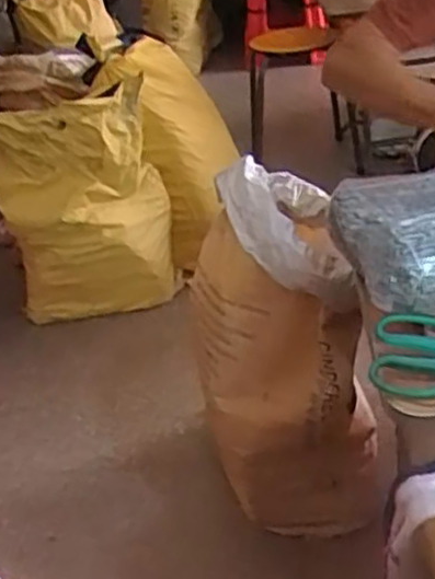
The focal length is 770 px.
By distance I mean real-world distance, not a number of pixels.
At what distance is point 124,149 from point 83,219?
18.5 centimetres

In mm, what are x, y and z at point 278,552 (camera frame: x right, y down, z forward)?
(106, 452, 1327)

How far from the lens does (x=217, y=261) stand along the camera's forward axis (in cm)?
120.0

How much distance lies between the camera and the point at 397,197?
0.813 metres

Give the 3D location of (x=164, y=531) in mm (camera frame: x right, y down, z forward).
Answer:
(-96, 440, 1407)

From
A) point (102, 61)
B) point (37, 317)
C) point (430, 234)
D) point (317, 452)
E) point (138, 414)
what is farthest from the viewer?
point (37, 317)

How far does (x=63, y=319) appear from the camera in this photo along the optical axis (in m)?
2.003

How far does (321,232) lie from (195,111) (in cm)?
73.4

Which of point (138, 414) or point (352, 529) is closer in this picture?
point (352, 529)

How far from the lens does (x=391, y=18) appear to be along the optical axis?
3.368 ft

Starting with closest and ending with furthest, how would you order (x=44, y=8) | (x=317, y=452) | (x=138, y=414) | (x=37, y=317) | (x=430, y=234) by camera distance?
(x=430, y=234) → (x=317, y=452) → (x=138, y=414) → (x=37, y=317) → (x=44, y=8)

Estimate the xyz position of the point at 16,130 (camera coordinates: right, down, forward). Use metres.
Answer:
(-0.427, -0.338, 1.642)

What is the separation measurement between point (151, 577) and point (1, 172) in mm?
954

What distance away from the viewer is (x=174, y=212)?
2.002 m

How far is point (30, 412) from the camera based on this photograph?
1728mm

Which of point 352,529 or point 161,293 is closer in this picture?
point 352,529

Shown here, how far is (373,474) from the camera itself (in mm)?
1292

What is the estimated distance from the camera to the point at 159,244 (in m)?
1.932

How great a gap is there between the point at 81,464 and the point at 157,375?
0.933ft

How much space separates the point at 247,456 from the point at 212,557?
0.672 ft

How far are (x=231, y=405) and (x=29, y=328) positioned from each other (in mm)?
937

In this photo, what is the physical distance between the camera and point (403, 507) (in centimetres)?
56.9

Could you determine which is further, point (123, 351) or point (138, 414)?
point (123, 351)
